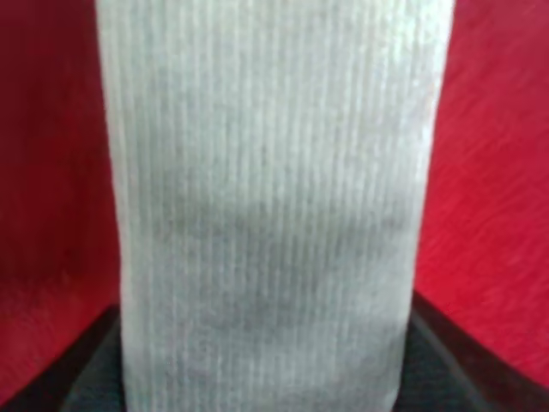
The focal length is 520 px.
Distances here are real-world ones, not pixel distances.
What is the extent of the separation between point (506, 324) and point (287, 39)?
12.4 centimetres

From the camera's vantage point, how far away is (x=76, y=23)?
0.12 meters

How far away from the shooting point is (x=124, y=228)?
93 millimetres

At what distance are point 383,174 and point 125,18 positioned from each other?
0.05 metres

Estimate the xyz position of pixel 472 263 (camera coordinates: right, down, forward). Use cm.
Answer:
(5.7, 1.4, 15.7)

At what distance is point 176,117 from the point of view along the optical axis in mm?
84

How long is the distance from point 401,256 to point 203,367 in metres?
0.04

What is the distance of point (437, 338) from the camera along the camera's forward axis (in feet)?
0.30

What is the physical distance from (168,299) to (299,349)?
1.04 inches

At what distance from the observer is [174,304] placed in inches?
3.75

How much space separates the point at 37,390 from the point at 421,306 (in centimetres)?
6.9

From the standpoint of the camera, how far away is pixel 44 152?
5.12 inches

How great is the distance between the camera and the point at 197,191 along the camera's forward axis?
8.8 centimetres

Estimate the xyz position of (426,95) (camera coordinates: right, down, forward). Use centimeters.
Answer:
(2.5, -2.0, 8.9)

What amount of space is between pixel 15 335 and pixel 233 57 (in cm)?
10.3

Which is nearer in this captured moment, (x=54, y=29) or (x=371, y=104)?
(x=371, y=104)

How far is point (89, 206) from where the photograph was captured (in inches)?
5.32

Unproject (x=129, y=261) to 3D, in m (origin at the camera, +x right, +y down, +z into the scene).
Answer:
(-0.027, 0.008, 0.095)

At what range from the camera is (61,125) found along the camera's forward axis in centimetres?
12.9

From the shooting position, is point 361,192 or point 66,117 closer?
point 361,192
